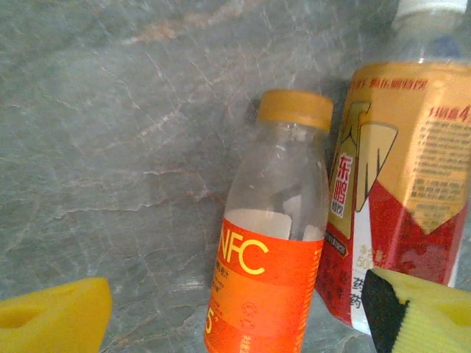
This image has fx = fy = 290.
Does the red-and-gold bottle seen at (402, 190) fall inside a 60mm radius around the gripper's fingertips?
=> no
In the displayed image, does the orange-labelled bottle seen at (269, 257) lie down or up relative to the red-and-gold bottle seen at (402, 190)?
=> down
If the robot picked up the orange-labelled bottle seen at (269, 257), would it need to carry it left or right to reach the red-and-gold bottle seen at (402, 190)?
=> right
